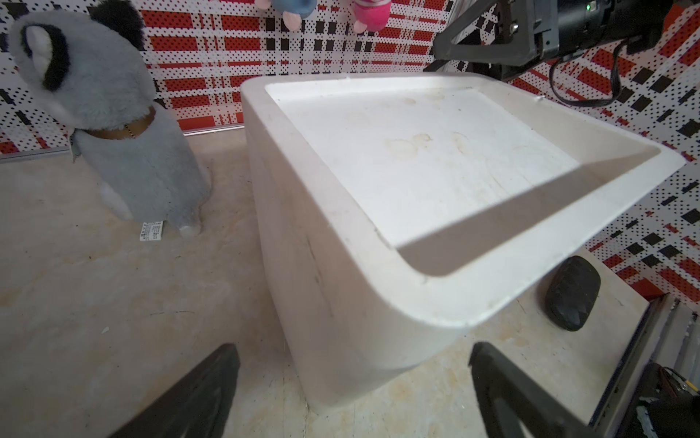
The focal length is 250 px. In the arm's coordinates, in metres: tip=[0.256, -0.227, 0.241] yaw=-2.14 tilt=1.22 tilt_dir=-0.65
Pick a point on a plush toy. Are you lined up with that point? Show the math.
Plush toy: pixel (125, 166)
Going straight down, the gripper lands at: (353, 355)
Gap right in the picture: about -0.260 m
Gap up in the picture: about 0.221 m
Picture right, in the arm's axes = (cos(yaw), sin(yaw)) = (cos(-2.14), sin(-2.14)) = (-0.539, -0.842)
Picture up, in the arm's axes = (-sin(yaw), cos(yaw)) = (0.842, -0.539)
Move = gap right * picture right + gap up * picture up = -0.260 * (-0.539, -0.842) + 0.221 * (0.842, -0.539) = (0.326, 0.100) m
New position = tip + move = (0.256, -0.227) + (0.326, 0.100) = (0.582, -0.127) m
Length of the move = sqrt(0.326^2 + 0.100^2) = 0.341 m
Lined up (within 0.02 m)? 0.341 >= 0.02, so no
